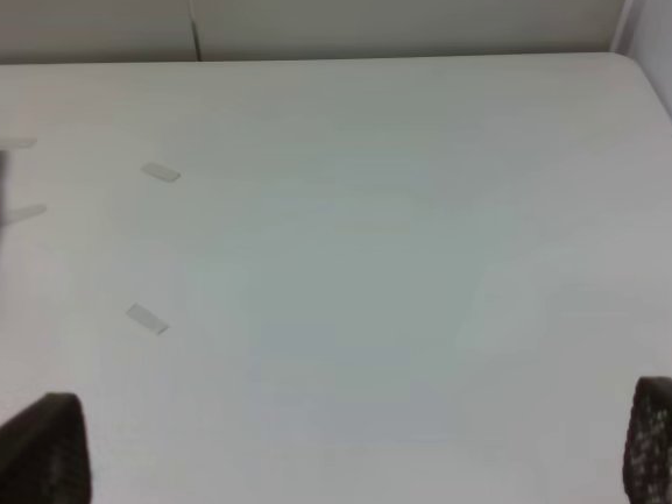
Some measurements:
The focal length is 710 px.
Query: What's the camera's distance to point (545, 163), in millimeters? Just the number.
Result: 567
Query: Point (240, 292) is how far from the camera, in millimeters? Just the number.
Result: 474
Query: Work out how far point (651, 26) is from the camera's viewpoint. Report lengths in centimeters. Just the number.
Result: 65.7
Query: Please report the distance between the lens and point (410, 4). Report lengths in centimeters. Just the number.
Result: 66.7
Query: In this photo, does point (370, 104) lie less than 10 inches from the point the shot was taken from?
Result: No.
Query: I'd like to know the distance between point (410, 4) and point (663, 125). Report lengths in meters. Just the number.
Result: 0.249
